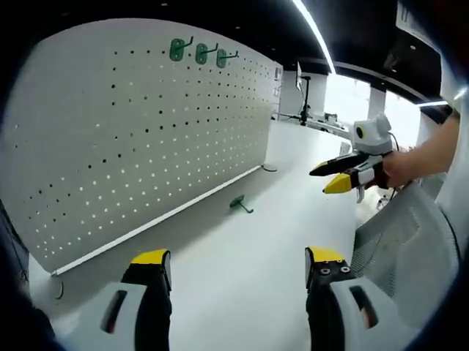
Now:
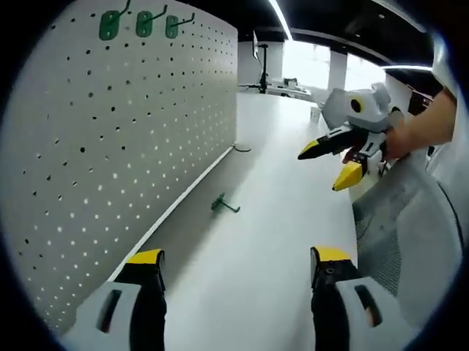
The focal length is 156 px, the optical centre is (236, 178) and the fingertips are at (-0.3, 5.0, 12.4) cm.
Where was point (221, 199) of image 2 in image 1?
[240, 201]
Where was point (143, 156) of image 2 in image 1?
[175, 153]
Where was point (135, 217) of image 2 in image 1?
[156, 199]
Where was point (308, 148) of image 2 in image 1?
[318, 166]
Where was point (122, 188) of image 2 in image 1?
[151, 172]
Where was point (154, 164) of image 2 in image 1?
[183, 162]
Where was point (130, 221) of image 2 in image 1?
[151, 200]
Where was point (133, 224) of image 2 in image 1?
[153, 203]
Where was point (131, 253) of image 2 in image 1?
[148, 225]
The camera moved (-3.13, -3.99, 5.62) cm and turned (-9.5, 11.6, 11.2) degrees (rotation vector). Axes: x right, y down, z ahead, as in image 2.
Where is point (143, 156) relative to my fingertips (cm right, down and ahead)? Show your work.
Match in image 1: (175, 153)
Lens distortion: too large to triangulate
Depth by eye ≈ 18.6 cm
Right of the camera ≈ -12.9 cm
Down from the camera ≈ -3.2 cm
From the fingertips = (right, down, depth) - fingertips = (-12.9, -3.2, 18.6) - (-0.3, 5.0, 12.4) = (-12.6, -8.2, 6.2) cm
Between the fingers? no
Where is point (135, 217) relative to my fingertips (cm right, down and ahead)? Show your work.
Match in image 1: (156, 199)
Lens distortion: too large to triangulate
Depth by eye ≈ 19.2 cm
Right of the camera ≈ -15.2 cm
Down from the camera ≈ 5.8 cm
From the fingertips = (right, down, depth) - fingertips = (-15.2, 5.8, 19.2) - (-0.3, 5.0, 12.4) = (-14.9, 0.8, 6.8) cm
Between the fingers? no
